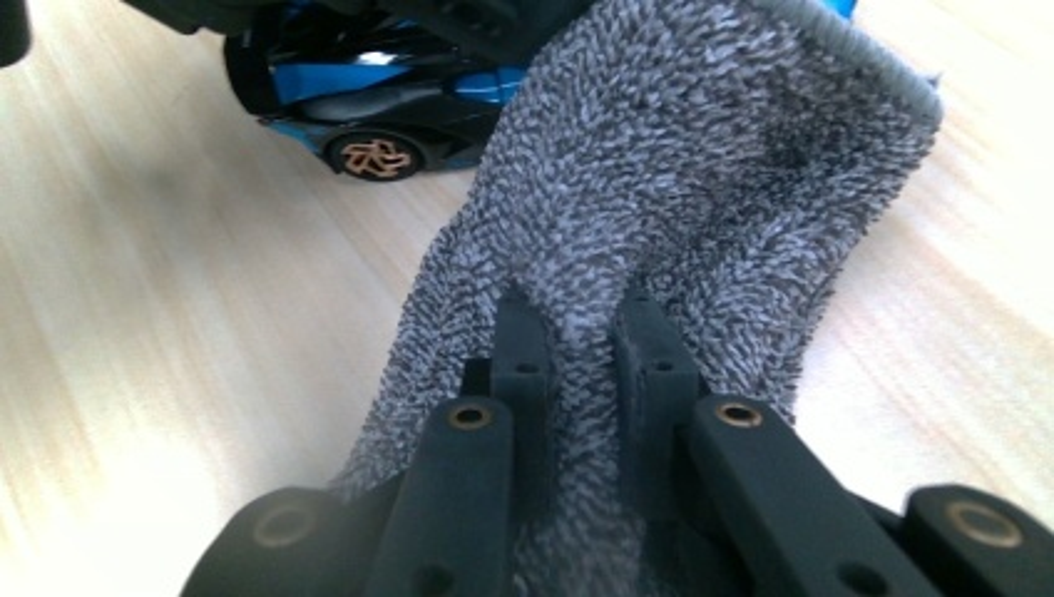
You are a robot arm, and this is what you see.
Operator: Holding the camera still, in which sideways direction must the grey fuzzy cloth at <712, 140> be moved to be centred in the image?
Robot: Left
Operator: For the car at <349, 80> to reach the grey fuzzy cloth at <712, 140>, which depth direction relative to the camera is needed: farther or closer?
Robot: Closer
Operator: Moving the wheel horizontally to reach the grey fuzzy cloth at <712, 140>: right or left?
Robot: Right
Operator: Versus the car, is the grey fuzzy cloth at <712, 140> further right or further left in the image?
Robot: Right
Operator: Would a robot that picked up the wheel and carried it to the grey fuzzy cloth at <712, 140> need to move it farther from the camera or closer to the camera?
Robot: Closer
